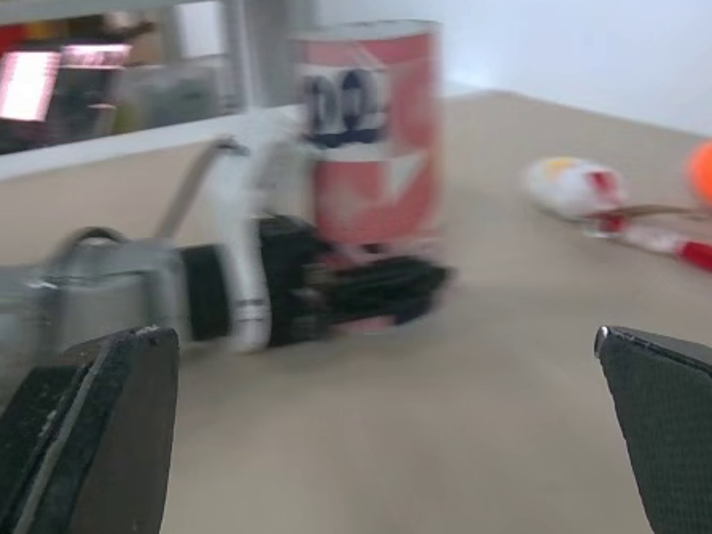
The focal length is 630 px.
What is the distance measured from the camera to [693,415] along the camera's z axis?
0.255ft

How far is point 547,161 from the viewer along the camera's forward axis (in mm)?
461

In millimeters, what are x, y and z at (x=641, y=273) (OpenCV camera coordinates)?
(165, 4, 371)

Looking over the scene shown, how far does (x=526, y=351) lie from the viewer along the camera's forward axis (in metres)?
0.31

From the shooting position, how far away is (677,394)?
0.08m

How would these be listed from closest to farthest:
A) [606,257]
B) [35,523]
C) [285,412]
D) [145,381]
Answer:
[35,523], [145,381], [285,412], [606,257]

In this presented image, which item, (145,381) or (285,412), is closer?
(145,381)

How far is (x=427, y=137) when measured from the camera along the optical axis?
12.41 inches

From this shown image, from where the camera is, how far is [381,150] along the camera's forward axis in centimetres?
29.6

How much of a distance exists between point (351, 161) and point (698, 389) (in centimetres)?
23.1

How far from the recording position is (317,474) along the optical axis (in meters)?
0.24

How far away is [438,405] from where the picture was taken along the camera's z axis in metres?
0.27

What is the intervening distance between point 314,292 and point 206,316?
5.4 centimetres

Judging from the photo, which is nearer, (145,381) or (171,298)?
(145,381)

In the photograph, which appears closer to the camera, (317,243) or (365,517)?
(365,517)

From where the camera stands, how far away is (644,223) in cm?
41.3

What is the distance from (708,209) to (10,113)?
39.85 inches

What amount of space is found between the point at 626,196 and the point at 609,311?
0.554 feet

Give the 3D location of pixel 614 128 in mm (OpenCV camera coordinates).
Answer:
(257, -138, 642)

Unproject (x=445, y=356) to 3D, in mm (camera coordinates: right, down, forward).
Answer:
(43, 44, 307)

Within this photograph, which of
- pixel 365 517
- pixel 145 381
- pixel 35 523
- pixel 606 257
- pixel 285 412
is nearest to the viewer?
pixel 35 523

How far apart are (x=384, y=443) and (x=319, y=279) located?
0.09 metres

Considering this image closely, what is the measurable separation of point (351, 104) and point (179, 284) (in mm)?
114
